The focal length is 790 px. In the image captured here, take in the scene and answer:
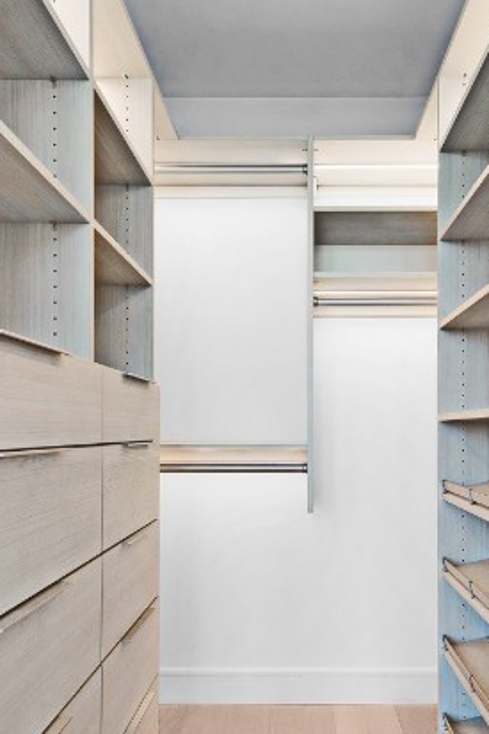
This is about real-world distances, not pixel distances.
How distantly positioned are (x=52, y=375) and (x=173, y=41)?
198 cm

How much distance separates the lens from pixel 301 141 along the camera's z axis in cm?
307

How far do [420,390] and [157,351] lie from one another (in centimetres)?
107

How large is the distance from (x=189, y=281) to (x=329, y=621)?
1471 mm

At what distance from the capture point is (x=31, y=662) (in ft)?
3.97

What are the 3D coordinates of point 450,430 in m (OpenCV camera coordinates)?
(0.67, 0.21, 2.53)

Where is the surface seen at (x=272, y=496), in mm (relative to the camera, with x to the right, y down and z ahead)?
(116, 524, 3153)

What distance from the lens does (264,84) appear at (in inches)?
128

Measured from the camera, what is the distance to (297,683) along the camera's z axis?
307cm

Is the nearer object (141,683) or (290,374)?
(141,683)

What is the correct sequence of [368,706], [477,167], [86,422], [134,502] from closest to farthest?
[86,422]
[134,502]
[477,167]
[368,706]

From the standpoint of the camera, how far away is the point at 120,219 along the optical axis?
8.20 feet

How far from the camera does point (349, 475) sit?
3162 millimetres

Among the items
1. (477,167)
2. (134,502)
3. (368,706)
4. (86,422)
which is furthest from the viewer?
(368,706)

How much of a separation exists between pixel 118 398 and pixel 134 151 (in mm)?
765

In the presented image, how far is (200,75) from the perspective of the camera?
10.5ft

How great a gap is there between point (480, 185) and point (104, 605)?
1.33 m

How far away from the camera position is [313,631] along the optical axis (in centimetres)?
311

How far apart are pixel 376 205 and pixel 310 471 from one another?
1059 millimetres

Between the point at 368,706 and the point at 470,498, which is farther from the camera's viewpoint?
the point at 368,706

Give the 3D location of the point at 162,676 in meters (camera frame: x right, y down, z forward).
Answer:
(-0.32, 1.23, 3.08)

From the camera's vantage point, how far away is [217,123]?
3373mm

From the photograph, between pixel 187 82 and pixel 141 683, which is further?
pixel 187 82
